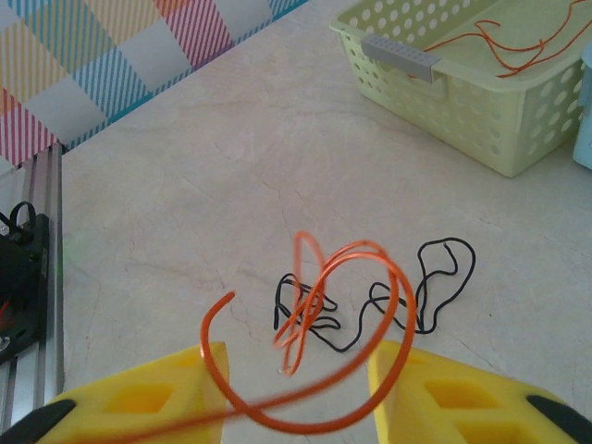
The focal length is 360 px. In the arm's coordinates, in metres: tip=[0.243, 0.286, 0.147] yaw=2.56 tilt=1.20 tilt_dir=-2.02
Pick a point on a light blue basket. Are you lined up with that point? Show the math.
Light blue basket: at (583, 153)
Going straight down, the gripper lands: below the image
Error right in the image ≈ 0.160 m
Error up in the image ≈ 0.154 m
Image right, in the arm's axes = (cos(yaw), sin(yaw)) = (cos(2.56), sin(2.56)) = (-0.836, 0.549)
Image up, in the arm's axes = (-sin(yaw), cos(yaw)) = (-0.549, -0.836)
Move = error right * image right + error up * image up = 0.160 * (-0.836, 0.549) + 0.154 * (-0.549, -0.836) = (-0.218, -0.041) m
Goal = tip + move = (0.243, 0.286) + (-0.218, -0.041) = (0.025, 0.245) m
Length of the move = sqrt((-0.218)^2 + (-0.041)^2) = 0.222 m
Lined up (within 0.02 m)? 0.222 >= 0.02, so no
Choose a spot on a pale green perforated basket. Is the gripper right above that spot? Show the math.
Pale green perforated basket: at (506, 122)
Going straight down, the gripper lands: below the image
Error right in the image ≈ 0.113 m
Error up in the image ≈ 0.159 m
Image right, in the arm's axes = (cos(yaw), sin(yaw)) = (cos(2.56), sin(2.56)) = (-0.836, 0.549)
Image up, in the arm's axes = (-sin(yaw), cos(yaw)) = (-0.549, -0.836)
Move = error right * image right + error up * image up = 0.113 * (-0.836, 0.549) + 0.159 * (-0.549, -0.836) = (-0.182, -0.071) m
Goal = tip + move = (0.243, 0.286) + (-0.182, -0.071) = (0.061, 0.215) m
Length of the move = sqrt((-0.182)^2 + (-0.071)^2) = 0.195 m
Lined up (within 0.02 m)? 0.195 >= 0.02, so no
